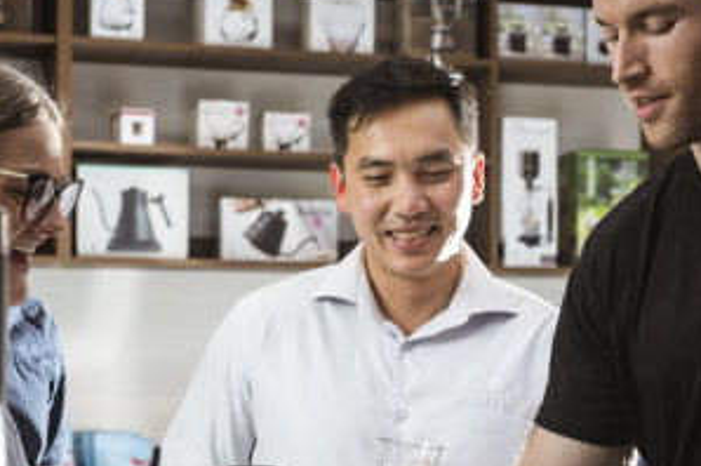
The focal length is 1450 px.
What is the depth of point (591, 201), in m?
4.672
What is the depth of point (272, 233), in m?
4.473
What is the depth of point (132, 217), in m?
4.344
